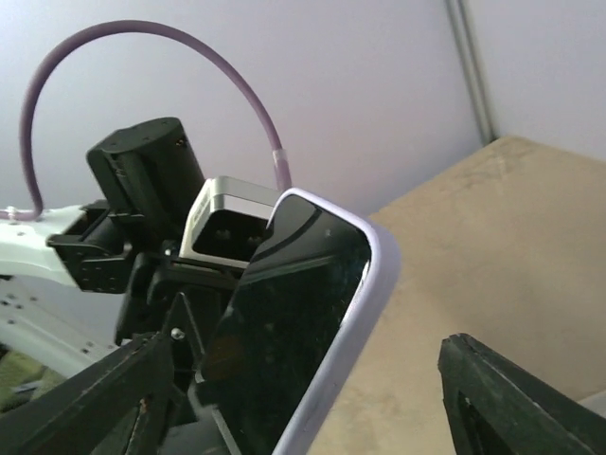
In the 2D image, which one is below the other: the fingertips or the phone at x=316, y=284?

The fingertips

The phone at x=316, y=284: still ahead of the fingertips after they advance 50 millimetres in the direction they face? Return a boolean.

False

